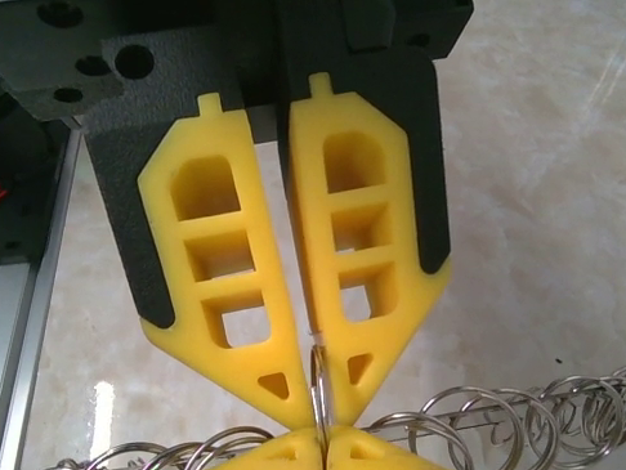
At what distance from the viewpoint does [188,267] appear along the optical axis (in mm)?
87

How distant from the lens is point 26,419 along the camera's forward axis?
0.30m

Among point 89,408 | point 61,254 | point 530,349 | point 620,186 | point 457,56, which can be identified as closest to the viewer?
point 89,408

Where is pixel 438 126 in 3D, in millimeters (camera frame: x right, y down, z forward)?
(22, -19, 90)

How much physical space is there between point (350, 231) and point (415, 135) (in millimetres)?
22

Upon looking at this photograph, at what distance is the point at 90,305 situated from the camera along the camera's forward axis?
1.145 feet

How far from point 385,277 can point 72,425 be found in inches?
10.87

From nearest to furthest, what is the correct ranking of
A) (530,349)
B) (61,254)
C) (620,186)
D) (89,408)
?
1. (89,408)
2. (530,349)
3. (61,254)
4. (620,186)

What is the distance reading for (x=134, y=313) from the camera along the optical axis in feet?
1.13

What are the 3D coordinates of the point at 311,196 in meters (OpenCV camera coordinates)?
(0.000, -0.007, 0.089)

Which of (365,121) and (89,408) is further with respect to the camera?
(89,408)

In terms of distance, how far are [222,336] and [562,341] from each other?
31.0 cm

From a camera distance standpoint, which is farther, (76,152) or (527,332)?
(76,152)

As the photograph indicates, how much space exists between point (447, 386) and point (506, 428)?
4.2 centimetres

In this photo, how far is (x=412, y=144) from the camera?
90mm

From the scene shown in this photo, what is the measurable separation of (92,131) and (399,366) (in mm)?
277

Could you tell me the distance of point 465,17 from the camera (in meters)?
0.12

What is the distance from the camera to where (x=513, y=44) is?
56.2cm

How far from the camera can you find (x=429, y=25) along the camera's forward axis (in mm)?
118

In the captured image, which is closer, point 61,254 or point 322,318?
point 322,318

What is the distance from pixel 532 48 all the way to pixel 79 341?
530mm

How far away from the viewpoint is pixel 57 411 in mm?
303

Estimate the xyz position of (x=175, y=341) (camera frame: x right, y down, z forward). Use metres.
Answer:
(-0.024, 0.019, 0.088)
